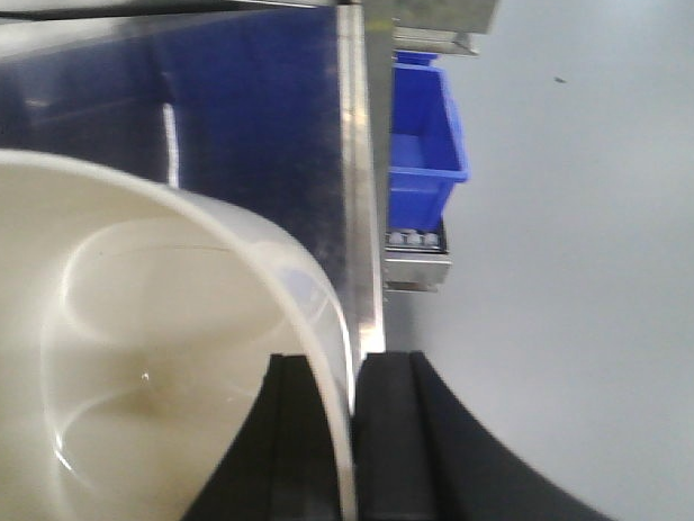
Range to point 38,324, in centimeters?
That's 17.1 cm.
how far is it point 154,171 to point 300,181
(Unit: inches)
I get 4.7 in.
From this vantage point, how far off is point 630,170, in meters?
Close to 1.564 m.
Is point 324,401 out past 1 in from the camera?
yes
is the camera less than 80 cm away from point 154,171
yes
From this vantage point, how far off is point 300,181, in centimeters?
Around 43.8 cm.
